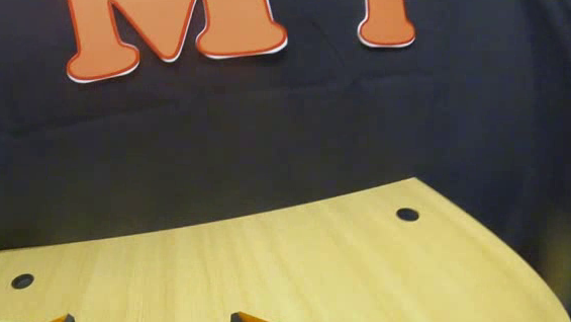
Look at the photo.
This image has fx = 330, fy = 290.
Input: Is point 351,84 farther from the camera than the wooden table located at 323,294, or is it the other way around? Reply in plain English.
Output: Of the two, point 351,84 and the wooden table located at 323,294, the farther is point 351,84.
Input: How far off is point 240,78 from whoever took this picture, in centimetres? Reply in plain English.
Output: Measured from the camera, point 240,78 is 51.4cm away.
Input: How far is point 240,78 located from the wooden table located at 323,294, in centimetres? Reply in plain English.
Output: The distance of point 240,78 from the wooden table located at 323,294 is about 41.8cm.
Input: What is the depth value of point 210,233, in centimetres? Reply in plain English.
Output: Point 210,233 appears at a camera distance of 65.1cm.
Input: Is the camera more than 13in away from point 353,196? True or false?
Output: True.
